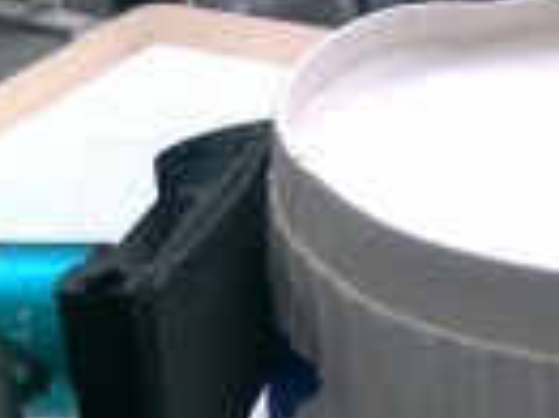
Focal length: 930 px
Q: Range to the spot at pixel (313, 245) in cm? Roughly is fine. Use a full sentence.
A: By my estimate, the spot at pixel (313, 245) is 8cm from the camera.
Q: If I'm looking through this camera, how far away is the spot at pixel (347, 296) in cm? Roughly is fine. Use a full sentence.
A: The image puts the spot at pixel (347, 296) at a depth of 8cm.
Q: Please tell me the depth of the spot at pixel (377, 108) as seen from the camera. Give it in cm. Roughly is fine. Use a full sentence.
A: From where the picture was taken, the spot at pixel (377, 108) is about 10cm away.
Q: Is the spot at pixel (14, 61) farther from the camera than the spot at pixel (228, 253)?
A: yes
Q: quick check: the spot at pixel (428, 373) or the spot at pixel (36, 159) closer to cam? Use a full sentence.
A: Looking at the spot at pixel (428, 373) and the spot at pixel (36, 159), the camera sits closer to the spot at pixel (428, 373).
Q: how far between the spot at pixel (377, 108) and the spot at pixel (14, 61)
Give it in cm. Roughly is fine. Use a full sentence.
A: The actual distance between the spot at pixel (377, 108) and the spot at pixel (14, 61) is close to 217cm.
